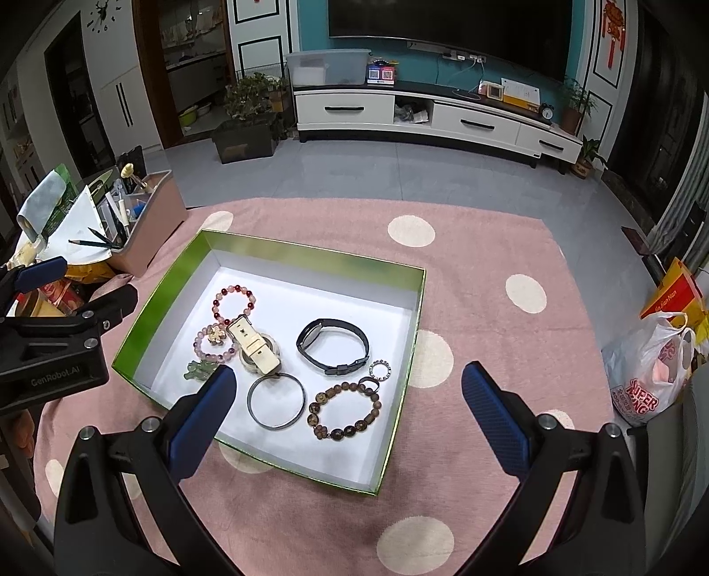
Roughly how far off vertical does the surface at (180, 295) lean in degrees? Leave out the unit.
2

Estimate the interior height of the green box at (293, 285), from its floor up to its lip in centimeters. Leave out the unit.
6.7

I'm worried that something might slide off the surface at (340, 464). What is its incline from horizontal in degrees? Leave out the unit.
1

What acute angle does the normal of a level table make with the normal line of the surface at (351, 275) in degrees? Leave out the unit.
87

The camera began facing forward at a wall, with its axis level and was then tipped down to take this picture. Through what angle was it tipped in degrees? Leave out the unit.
53

